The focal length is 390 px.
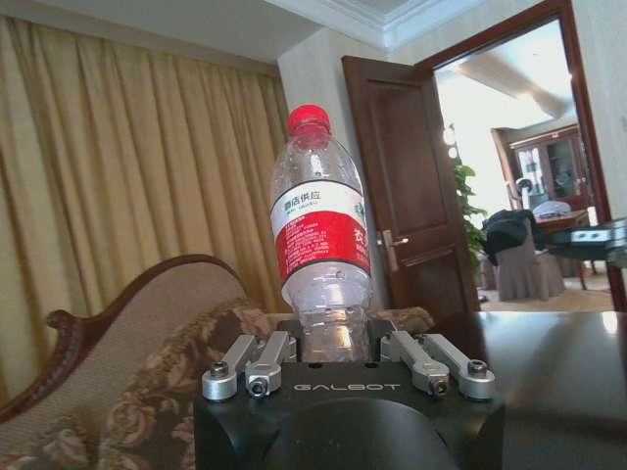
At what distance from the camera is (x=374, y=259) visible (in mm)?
2216

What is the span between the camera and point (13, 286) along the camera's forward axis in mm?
1658

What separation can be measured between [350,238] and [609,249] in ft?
0.943

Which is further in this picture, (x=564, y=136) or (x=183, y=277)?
(x=564, y=136)

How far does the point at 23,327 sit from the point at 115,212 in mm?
698

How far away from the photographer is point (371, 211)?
2168mm

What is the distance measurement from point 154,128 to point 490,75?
213.0 centimetres

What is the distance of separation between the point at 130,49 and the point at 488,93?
2289 millimetres

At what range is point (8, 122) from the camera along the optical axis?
1.732m

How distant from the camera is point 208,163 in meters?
2.531

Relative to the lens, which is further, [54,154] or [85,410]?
[54,154]

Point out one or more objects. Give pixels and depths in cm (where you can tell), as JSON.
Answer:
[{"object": "open doorway", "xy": [509, 187]}, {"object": "bottle", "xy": [322, 236], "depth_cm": 20.2}]

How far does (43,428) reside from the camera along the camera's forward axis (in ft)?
3.843

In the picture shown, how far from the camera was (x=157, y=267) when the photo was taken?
163.6 cm

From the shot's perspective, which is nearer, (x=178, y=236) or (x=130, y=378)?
(x=130, y=378)

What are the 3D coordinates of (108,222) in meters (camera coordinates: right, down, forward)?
(-1.107, -0.092, 2.052)

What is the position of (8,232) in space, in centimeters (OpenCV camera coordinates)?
(-133.9, -3.2, 166.7)

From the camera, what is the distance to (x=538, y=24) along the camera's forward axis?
86.30 inches
